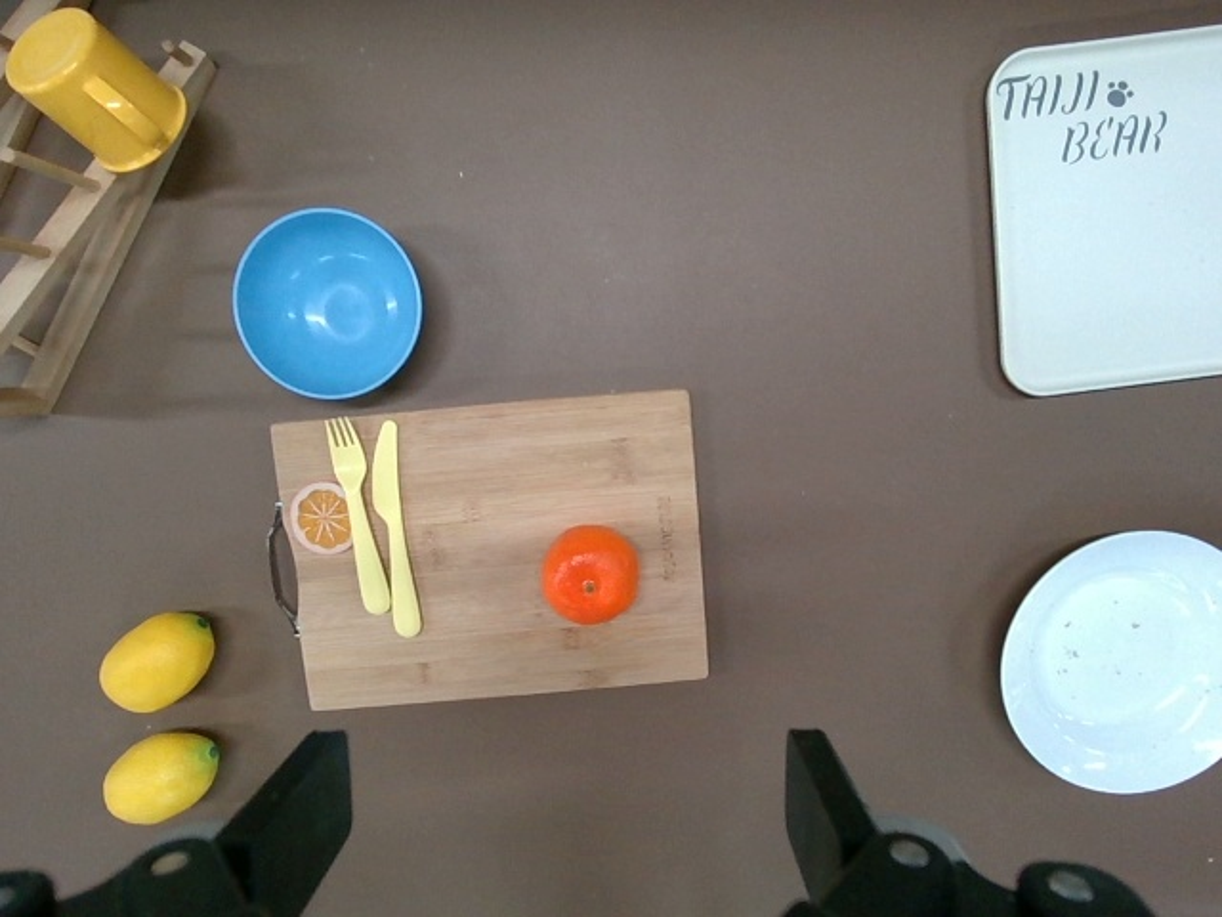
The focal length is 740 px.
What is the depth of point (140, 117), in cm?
47.5
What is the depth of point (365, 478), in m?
0.579
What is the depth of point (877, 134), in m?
0.572
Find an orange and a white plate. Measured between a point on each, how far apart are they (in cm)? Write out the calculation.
Orange: pixel (592, 574), depth ≈ 53.7 cm
White plate: pixel (1117, 663), depth ≈ 61.8 cm
Difference across the image ≈ 44.8 cm
Depth difference = 61.8 − 53.7 = 8.1 cm
Straight-line distance = √(difference across the image² + depth difference²) = √(44.8² + 8.1²) = 45.5 cm
